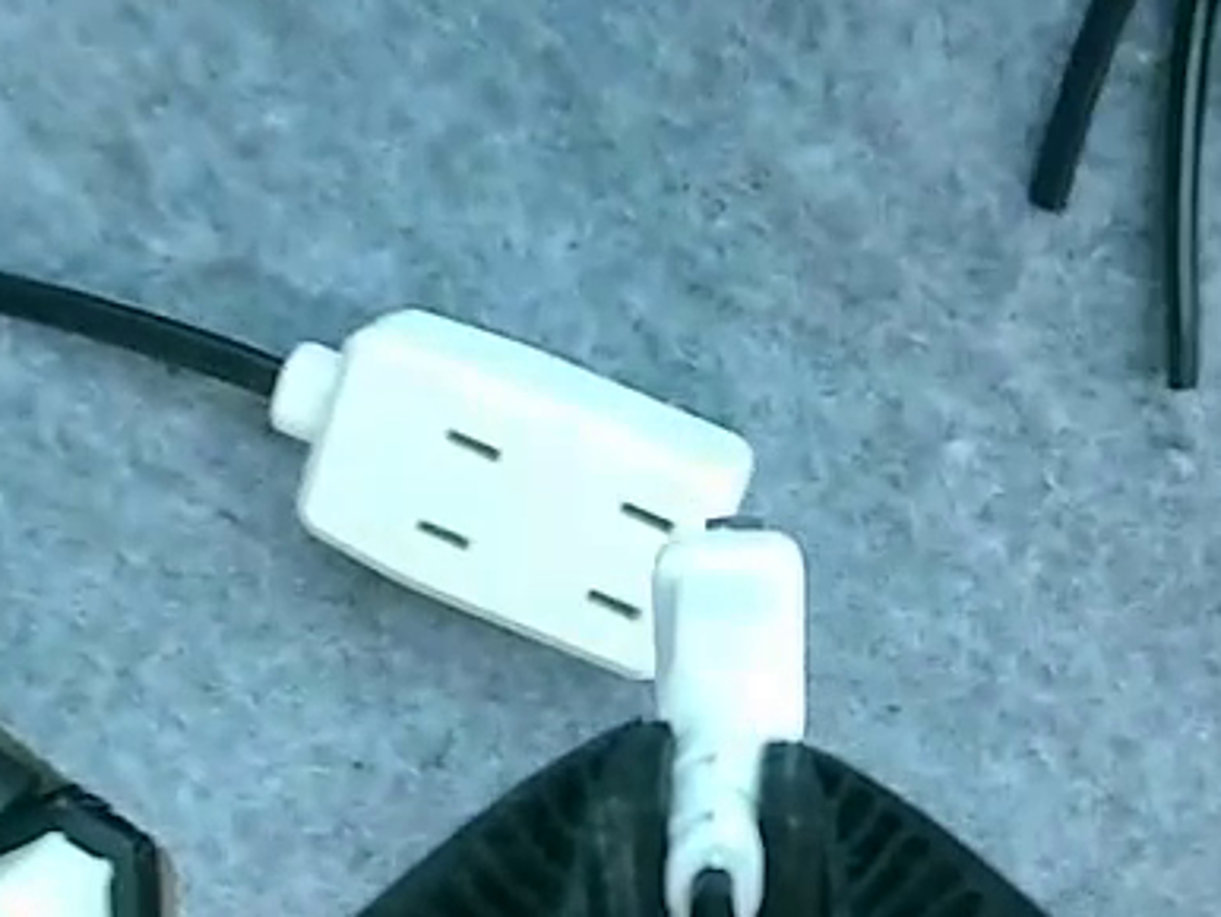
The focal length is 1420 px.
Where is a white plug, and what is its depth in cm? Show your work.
Position in the image: (488, 472)
Opposite edges: (445, 599), (544, 356)
Apparent size = sqrt((544 - 445)^2 + (599 - 356)^2) = 262 px
Real size ≈ 3.2 cm
Depth = focal length * real size / apparent size = 1420 * 3.2 / 262 = 17.3 cm
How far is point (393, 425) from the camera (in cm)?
16.5
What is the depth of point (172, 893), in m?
0.205
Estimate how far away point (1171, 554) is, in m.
0.186
